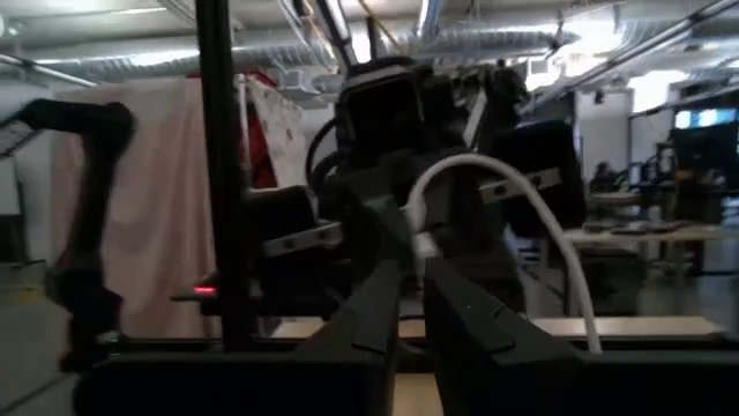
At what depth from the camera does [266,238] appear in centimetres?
22.5

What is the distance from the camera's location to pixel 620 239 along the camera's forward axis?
2349 mm

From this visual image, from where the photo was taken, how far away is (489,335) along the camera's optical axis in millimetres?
62

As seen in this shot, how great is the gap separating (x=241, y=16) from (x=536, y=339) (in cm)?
456.3

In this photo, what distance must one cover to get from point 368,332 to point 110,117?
61.9cm

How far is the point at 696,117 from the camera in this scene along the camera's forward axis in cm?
449.4

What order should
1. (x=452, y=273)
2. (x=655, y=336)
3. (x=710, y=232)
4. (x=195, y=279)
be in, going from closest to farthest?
(x=452, y=273) < (x=655, y=336) < (x=195, y=279) < (x=710, y=232)

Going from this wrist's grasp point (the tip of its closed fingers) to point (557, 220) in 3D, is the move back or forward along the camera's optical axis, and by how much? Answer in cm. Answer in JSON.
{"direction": "forward", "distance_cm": 11.0}

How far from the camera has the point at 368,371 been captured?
4.3 cm

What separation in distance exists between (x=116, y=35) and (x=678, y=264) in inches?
225.45

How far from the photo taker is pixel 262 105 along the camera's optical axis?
7.354 ft

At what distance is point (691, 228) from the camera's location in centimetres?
256.2

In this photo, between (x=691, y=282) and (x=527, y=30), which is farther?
(x=527, y=30)

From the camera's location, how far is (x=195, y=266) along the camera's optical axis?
6.569ft

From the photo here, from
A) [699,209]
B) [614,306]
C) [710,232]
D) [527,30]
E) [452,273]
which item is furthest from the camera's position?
[527,30]

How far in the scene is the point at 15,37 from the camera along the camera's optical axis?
148.98 inches

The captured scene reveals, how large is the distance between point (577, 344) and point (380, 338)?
0.566 m

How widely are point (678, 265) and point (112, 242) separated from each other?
13.216 ft

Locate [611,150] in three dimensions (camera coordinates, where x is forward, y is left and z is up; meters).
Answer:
(4.830, -3.131, 0.743)

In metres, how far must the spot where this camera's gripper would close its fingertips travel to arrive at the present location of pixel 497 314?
0.042

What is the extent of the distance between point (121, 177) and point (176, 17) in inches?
98.85

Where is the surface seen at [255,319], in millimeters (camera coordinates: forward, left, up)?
(529, 165, -159)

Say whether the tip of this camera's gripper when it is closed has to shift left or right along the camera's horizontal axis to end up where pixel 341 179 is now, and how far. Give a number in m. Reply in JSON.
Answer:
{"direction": "left", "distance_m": 0.028}

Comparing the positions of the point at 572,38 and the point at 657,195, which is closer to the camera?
the point at 657,195

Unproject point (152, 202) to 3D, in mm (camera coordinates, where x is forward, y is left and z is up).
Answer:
(2050, 1209, 27)

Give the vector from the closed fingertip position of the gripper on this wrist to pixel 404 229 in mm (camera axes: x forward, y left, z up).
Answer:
(67, -5, 8)

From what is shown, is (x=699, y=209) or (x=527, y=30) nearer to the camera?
(x=699, y=209)
